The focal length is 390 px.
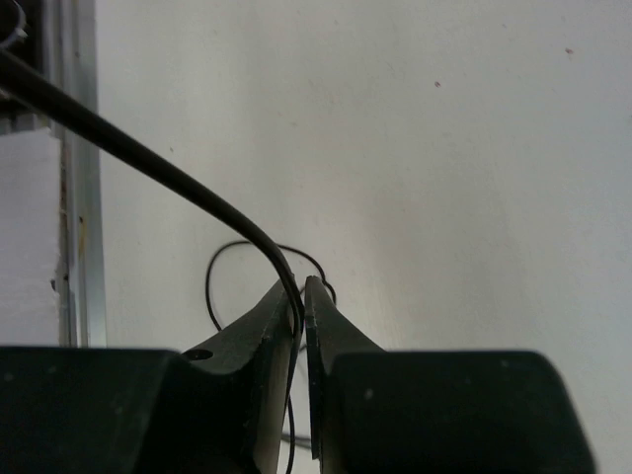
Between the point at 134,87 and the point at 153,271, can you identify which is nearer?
the point at 153,271

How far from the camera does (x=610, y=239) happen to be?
349 mm

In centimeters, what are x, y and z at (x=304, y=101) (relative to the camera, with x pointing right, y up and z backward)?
(-1.2, 14.4, -39.4)

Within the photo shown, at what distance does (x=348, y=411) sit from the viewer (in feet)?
0.10

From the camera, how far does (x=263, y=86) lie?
1.311 ft

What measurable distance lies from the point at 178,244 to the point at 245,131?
0.428 ft

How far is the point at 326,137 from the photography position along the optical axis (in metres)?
0.38

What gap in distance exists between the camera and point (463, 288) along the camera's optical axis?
34.8 centimetres

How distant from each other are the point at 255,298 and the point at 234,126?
175mm

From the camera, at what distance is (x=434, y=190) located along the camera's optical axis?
1.206 feet

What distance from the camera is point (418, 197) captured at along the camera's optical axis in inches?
14.44

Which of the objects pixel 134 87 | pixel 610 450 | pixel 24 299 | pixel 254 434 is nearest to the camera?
pixel 254 434

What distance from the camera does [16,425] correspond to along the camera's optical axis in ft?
0.10

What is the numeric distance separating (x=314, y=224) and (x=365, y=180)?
6.6 centimetres

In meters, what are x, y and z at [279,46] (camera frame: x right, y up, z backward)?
(-0.039, 0.208, -0.408)

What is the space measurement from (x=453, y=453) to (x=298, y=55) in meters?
0.43

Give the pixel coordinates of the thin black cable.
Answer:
[148, 158]

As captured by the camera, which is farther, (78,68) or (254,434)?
(78,68)
